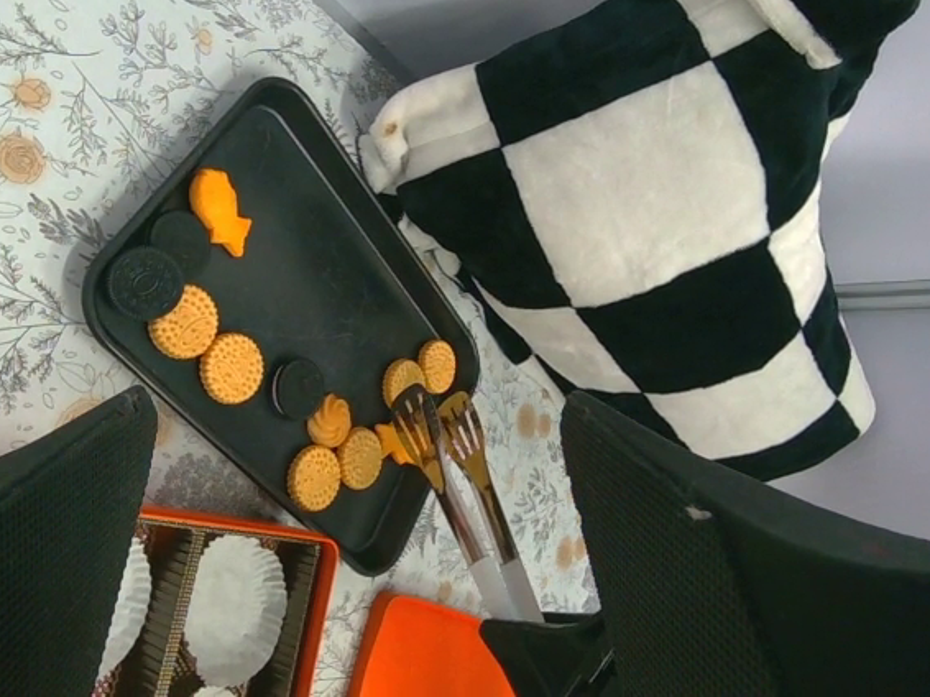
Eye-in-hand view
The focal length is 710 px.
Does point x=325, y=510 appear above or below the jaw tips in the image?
below
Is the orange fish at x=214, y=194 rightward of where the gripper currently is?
no
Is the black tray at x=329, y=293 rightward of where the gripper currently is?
no
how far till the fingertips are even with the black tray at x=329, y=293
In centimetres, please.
~28.9 centimetres
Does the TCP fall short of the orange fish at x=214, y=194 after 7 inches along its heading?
yes
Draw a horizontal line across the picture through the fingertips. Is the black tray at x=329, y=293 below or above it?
above
